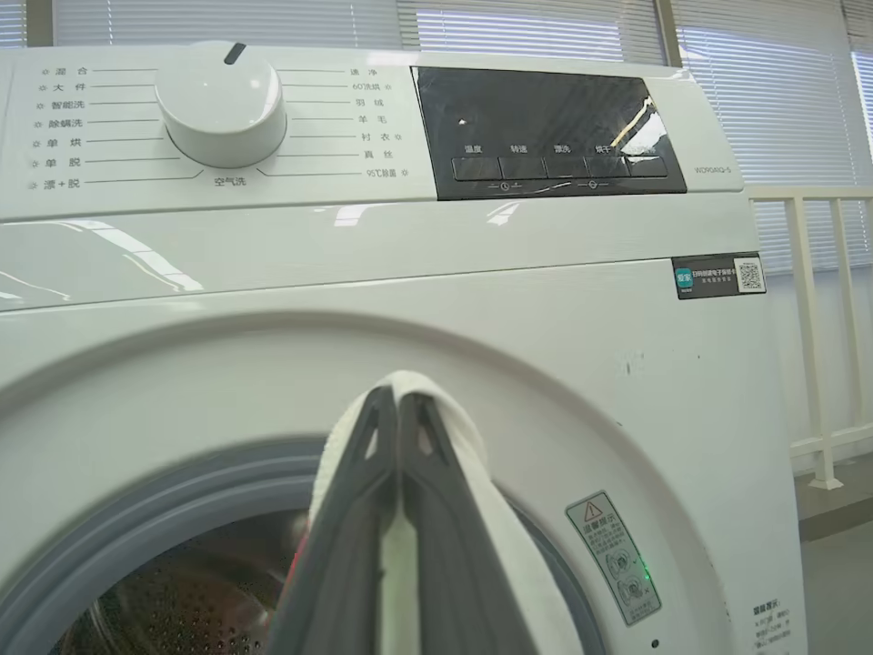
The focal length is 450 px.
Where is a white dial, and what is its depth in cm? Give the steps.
Position in the image: (218, 85)
Endpoints: (203, 41), (242, 166)
Size in pixels = sqrt((242 - 203)^2 + (166 - 41)^2) = 131 px
Real size ≈ 5.6 cm
Depth = focal length * real size / size in pixels = 450 * 5.6 / 131 = 19.2 cm
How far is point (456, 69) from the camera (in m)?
0.235
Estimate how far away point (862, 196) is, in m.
1.242
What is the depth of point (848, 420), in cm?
121.9
